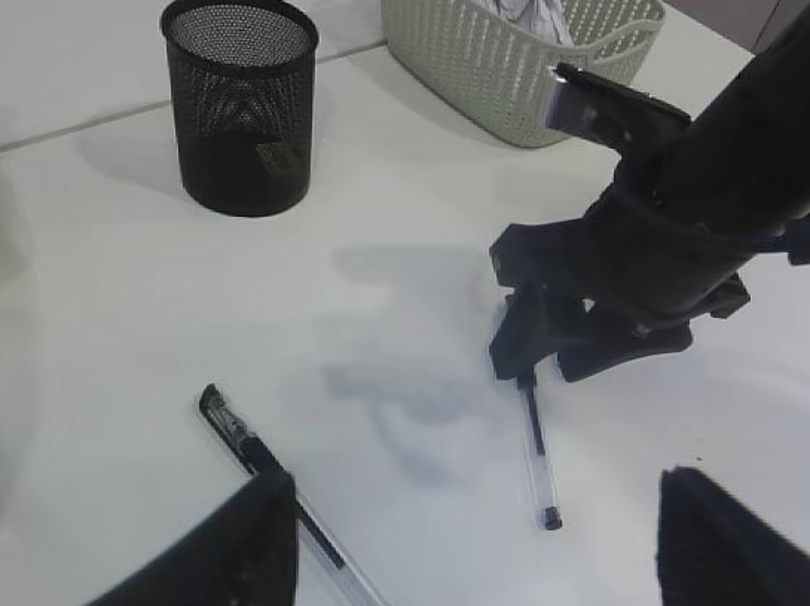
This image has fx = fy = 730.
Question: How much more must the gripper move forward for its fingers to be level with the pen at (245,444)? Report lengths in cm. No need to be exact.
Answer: 20 cm

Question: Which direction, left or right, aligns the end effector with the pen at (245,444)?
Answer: left

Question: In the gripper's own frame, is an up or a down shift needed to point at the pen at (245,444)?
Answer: down

